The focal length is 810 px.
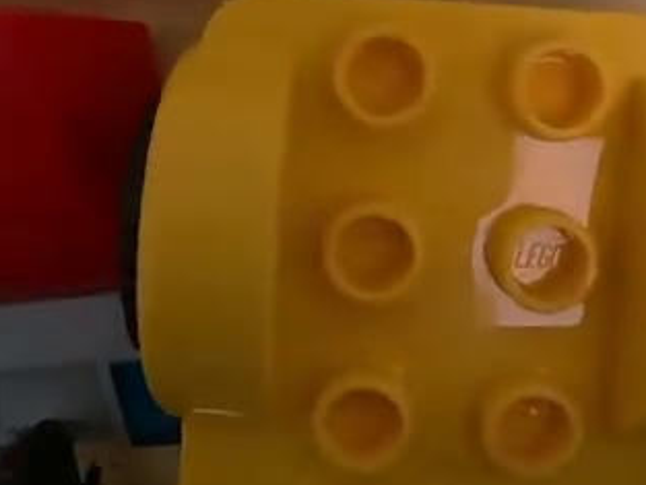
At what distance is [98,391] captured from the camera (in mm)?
94

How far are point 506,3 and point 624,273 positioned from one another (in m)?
0.041

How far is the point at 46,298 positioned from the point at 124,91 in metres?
0.024

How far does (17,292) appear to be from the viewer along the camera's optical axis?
88 millimetres

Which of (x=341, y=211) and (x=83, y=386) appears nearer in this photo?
(x=341, y=211)

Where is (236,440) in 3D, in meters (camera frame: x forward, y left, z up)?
(0.073, 0.007, -0.017)

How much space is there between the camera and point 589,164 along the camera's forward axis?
0.217 feet

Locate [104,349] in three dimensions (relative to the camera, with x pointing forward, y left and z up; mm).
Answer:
(90, 24, -11)

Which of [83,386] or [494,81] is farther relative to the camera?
[83,386]

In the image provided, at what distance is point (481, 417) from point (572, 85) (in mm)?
29

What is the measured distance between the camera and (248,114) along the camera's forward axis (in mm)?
63

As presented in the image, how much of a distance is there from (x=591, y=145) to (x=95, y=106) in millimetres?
49

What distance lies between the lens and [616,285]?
6.8 cm

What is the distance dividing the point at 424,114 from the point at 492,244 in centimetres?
1.2

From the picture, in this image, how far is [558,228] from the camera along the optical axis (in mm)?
65

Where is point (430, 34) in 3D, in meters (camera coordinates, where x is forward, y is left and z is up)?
(0.067, -0.009, 0.018)

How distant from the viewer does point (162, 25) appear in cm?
10.1

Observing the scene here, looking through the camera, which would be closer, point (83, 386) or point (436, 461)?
point (436, 461)

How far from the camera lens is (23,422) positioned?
98mm

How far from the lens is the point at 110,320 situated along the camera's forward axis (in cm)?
8.9
